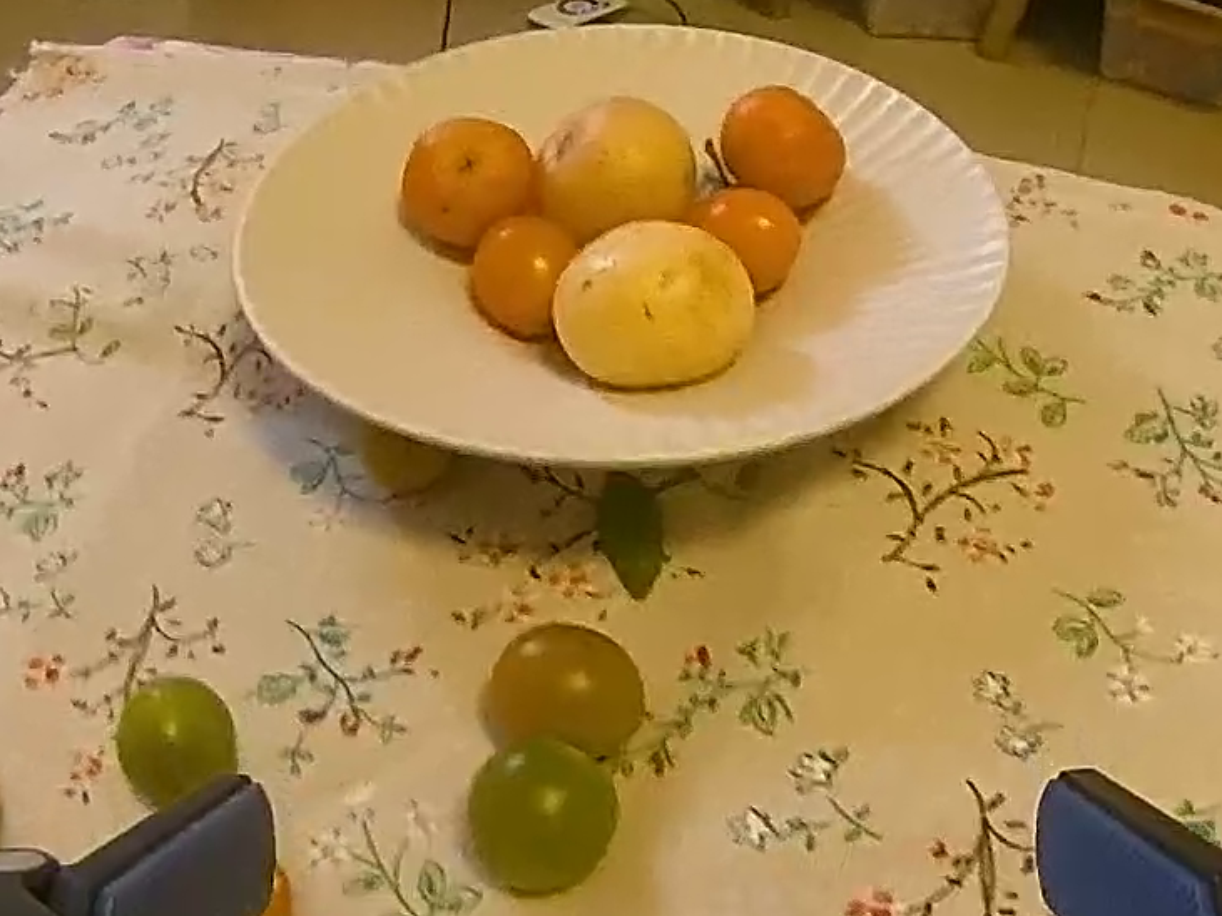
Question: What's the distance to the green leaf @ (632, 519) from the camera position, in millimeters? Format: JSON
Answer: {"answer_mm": 303}

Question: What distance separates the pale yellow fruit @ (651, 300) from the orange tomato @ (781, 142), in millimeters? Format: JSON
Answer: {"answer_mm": 79}

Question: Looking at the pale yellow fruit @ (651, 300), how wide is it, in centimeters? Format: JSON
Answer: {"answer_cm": 4.9}

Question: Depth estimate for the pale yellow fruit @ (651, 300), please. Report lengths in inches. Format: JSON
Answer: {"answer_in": 11.6}

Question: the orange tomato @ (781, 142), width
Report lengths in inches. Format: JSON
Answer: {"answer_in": 1.5}

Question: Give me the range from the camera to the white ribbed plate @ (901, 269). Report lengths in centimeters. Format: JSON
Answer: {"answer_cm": 32.7}

